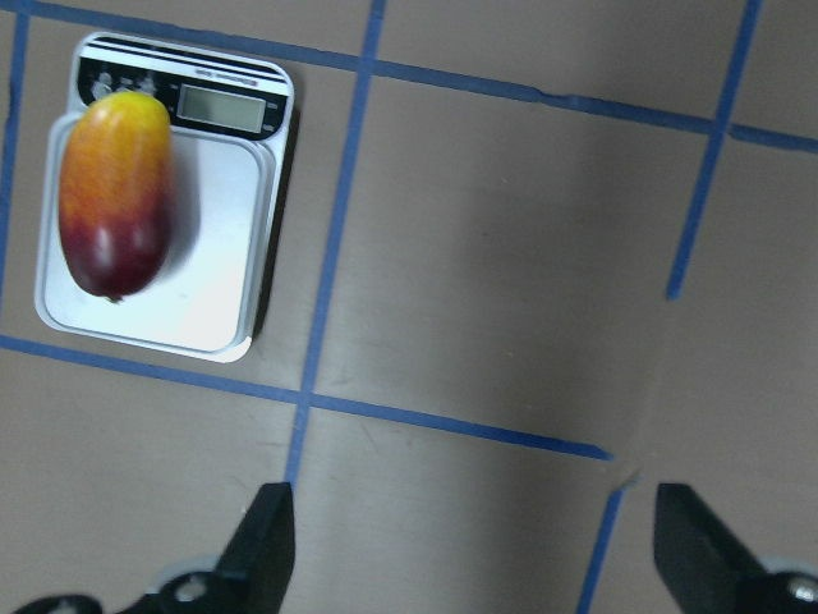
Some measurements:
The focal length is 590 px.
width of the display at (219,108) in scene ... 0.02 m
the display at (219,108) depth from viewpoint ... 0.38 m
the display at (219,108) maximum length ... 0.06 m
